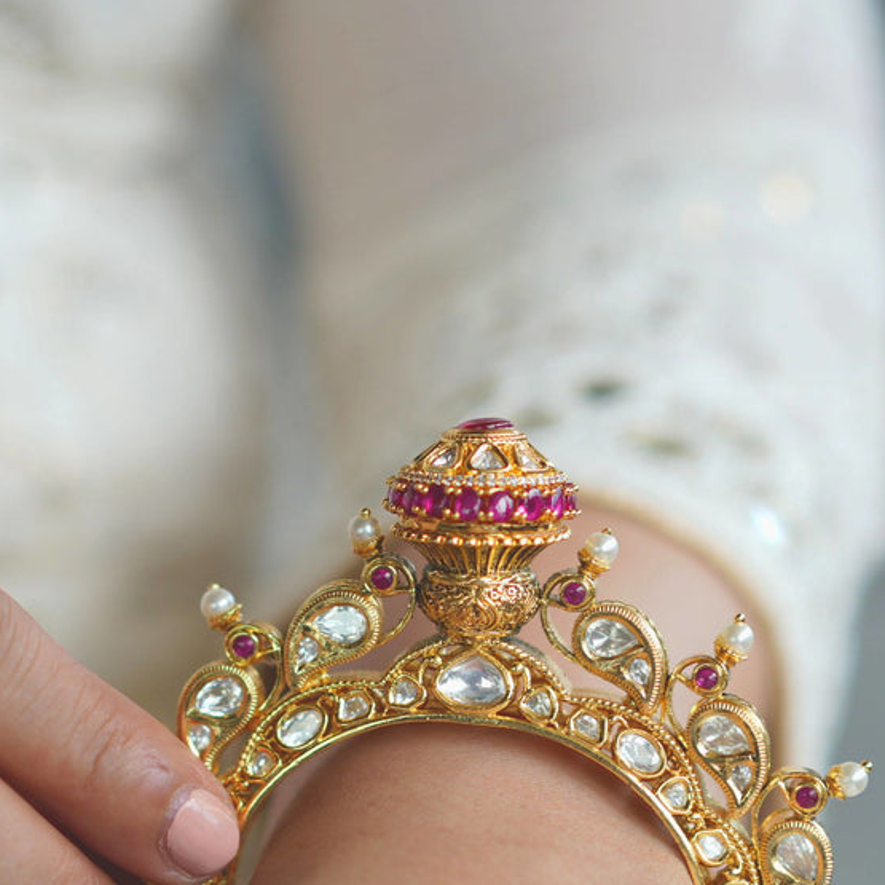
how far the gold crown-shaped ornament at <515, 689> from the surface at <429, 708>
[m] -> 0.012
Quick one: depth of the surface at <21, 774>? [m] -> 0.250
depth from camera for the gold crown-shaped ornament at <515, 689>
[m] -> 0.266
